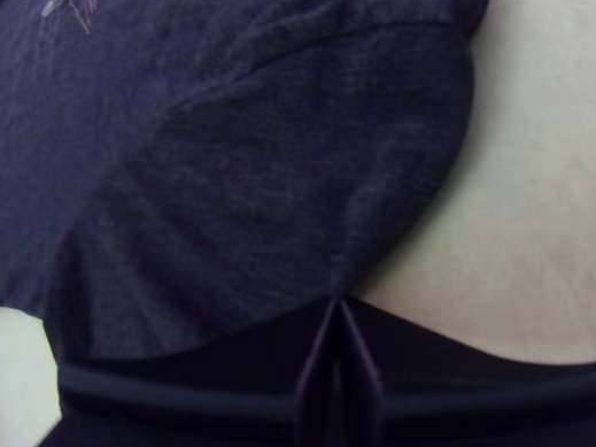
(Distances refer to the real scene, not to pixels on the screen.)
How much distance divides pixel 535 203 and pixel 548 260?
0.02 metres

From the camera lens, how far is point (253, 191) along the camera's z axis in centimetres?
12.5

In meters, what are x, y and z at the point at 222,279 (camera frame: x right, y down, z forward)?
(-0.026, 0.019, 0.134)

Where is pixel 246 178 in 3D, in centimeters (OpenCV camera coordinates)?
(-1.7, -1.4, 12.7)

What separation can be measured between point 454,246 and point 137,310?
128 mm

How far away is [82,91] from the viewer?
18.6 centimetres

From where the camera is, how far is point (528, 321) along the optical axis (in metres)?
0.09

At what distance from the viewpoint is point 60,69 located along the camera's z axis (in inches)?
7.93

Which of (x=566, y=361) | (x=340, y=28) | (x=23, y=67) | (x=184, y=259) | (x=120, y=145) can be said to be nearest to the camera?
(x=566, y=361)

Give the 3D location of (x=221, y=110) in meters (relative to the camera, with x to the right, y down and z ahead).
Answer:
(-0.027, -0.038, 0.130)

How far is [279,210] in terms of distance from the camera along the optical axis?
121mm

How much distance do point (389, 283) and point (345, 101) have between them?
0.05 meters

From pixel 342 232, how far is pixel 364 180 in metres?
0.02

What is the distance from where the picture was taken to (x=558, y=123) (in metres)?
0.09

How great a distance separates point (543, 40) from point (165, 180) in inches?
5.43

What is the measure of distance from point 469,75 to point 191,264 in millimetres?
111

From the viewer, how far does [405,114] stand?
0.10 meters

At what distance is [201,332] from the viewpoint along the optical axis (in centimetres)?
13.8

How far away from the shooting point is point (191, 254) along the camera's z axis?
140 mm

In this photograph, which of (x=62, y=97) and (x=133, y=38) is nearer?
(x=133, y=38)

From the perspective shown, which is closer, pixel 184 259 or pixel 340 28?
pixel 340 28

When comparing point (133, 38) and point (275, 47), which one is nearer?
point (275, 47)

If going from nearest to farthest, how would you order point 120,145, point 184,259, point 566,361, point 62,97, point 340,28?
point 566,361 < point 340,28 < point 184,259 < point 120,145 < point 62,97
